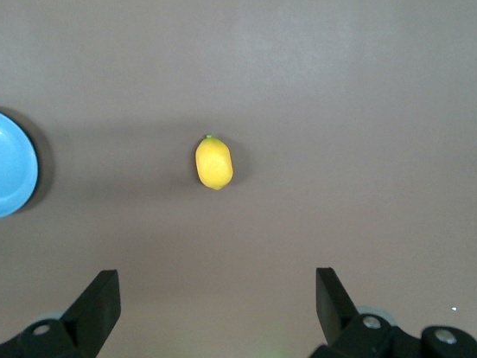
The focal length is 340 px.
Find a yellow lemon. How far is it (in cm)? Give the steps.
Position in the image: (214, 163)
Endpoints: (209, 135), (218, 190)
Size in the image = √((218 − 209)² + (190 − 135)²) = 56 px
Physical size ≈ 9.4 cm
Depth = focal length × physical size / size in the image = 340 × 9.4 / 56 = 57.1 cm
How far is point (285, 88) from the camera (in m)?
0.584
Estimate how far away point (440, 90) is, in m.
0.587
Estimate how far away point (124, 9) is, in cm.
55.4
